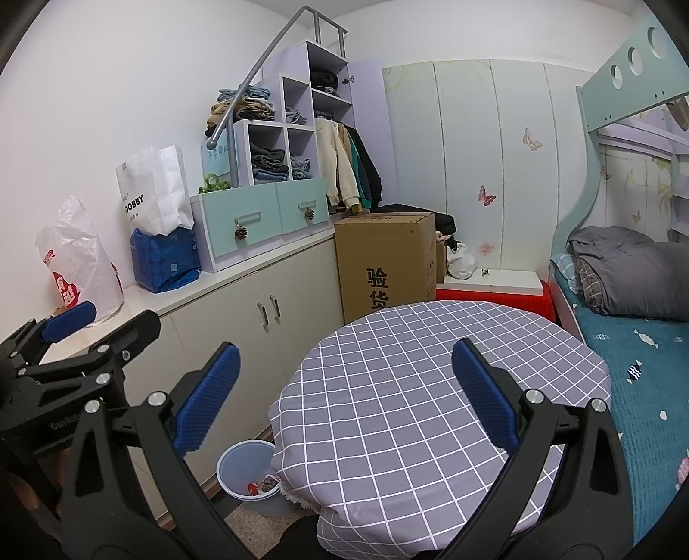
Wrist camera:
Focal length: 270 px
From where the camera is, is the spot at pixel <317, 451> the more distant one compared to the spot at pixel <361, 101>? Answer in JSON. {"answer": false}
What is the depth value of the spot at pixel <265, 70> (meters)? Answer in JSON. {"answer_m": 1.3}
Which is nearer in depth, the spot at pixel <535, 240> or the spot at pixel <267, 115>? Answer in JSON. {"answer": "spot at pixel <267, 115>"}
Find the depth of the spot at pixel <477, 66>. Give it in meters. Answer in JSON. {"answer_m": 1.2}
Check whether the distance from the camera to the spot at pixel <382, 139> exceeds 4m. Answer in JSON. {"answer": false}
